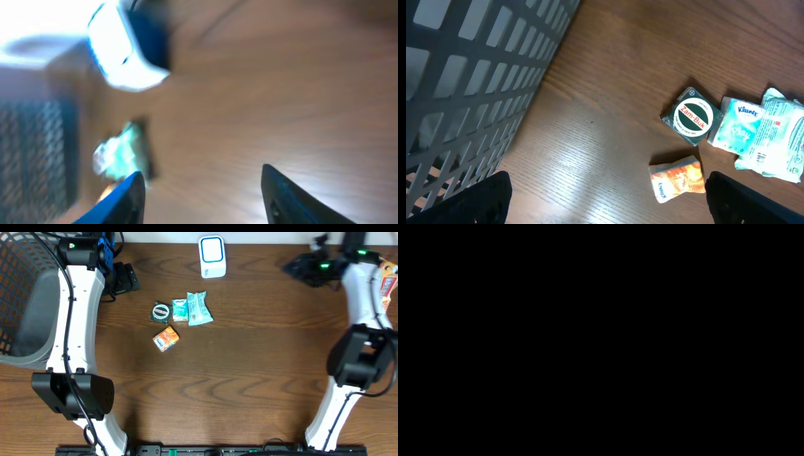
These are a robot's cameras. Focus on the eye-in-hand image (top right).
more distant: the tin located at <692, 117> or the spot at <434, 63>:
The tin located at <692, 117>.
the spot at <630, 22> depth estimate:
30cm.
nearer to lens (the spot at <755, 152> / the spot at <595, 199>):
The spot at <755, 152>.
sensor-to-spot at <504, 148> distance:
29cm.
the spot at <712, 60> distance from lens:
30cm.
lens-to-spot at <682, 195> distance:
33cm.
